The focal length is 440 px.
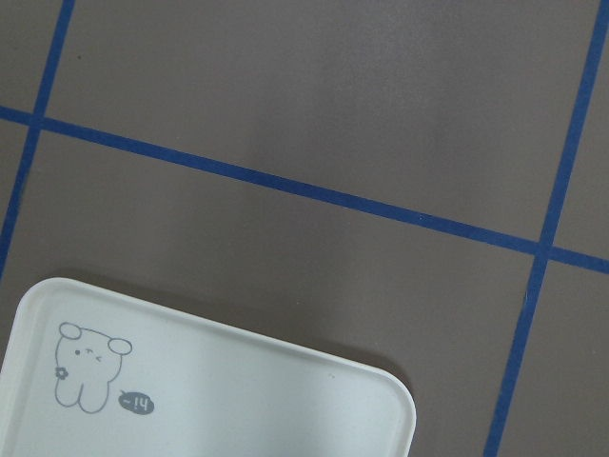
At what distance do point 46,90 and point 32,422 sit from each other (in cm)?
26.1

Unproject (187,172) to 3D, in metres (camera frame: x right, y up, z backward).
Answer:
(-0.090, 0.042, -0.340)

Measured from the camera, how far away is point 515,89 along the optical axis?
1.069ft

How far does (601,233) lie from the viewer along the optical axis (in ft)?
1.05

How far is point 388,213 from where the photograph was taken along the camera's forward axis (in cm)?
33.0

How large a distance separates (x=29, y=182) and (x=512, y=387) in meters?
0.40

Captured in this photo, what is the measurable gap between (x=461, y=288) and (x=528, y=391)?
90mm

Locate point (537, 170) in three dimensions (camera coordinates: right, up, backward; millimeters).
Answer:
(172, 41, -324)

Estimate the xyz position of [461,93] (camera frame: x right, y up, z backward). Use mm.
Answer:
(117, 100, -328)

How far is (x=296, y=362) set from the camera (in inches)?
12.98

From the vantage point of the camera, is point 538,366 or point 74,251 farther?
point 74,251

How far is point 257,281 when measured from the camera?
33.6cm

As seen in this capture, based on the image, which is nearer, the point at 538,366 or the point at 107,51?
the point at 538,366

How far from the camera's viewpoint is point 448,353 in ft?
1.07

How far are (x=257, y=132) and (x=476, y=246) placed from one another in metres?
0.19

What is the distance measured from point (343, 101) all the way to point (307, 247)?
114 millimetres

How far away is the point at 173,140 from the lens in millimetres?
341

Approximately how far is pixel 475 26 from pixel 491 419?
293 millimetres

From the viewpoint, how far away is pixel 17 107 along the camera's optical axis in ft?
1.14

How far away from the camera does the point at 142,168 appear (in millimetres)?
342
